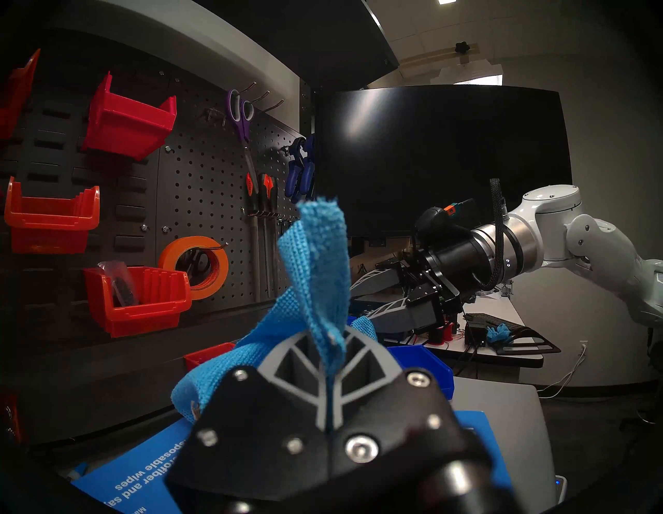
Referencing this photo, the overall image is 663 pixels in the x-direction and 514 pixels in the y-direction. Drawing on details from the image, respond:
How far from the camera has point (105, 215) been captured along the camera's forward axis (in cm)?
34.4

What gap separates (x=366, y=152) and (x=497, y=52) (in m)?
2.406

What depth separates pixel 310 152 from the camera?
638 mm

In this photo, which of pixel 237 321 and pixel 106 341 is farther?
pixel 237 321

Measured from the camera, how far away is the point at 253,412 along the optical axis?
0.212 ft

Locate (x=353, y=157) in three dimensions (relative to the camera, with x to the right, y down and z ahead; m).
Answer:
(0.053, -0.238, 0.584)

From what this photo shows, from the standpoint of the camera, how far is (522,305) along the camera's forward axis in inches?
75.16

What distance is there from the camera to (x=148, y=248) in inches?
16.01

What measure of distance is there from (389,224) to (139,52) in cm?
62.0

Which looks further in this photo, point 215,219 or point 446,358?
point 446,358

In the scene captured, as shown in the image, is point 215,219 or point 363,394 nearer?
point 363,394

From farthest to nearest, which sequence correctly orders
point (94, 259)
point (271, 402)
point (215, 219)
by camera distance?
point (215, 219) → point (94, 259) → point (271, 402)

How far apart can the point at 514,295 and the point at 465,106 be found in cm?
198.1

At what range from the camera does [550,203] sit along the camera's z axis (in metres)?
0.266

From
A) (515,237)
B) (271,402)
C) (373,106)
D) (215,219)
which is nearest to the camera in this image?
(271,402)

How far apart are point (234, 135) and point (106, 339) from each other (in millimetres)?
490

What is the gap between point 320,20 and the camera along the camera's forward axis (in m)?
0.509

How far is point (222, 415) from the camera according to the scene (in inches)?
2.46

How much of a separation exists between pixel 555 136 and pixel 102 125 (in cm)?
84.6

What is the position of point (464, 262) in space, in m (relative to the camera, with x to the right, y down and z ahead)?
(0.148, 0.005, 0.271)

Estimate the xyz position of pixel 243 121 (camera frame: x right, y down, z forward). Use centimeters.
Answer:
(-17.4, -27.2, 47.3)

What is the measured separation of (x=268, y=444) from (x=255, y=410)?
0.041ft

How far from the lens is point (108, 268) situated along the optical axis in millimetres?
263
